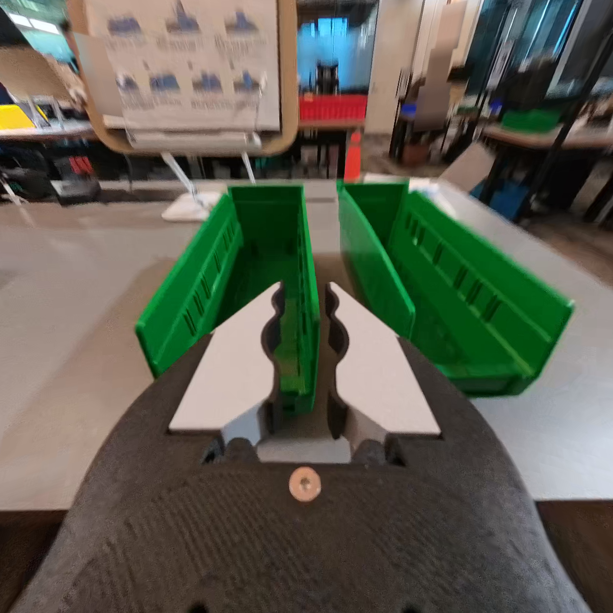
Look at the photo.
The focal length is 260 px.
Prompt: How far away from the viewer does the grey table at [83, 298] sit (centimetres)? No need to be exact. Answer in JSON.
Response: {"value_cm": 33}

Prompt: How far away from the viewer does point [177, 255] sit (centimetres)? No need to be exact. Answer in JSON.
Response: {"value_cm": 42}

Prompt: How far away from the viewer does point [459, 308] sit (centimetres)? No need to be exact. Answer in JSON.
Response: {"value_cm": 25}

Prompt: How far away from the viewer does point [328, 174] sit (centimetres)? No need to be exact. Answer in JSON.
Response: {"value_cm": 346}

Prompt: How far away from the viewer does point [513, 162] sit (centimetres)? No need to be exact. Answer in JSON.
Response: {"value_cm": 203}

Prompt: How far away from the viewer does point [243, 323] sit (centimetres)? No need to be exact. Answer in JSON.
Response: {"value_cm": 10}

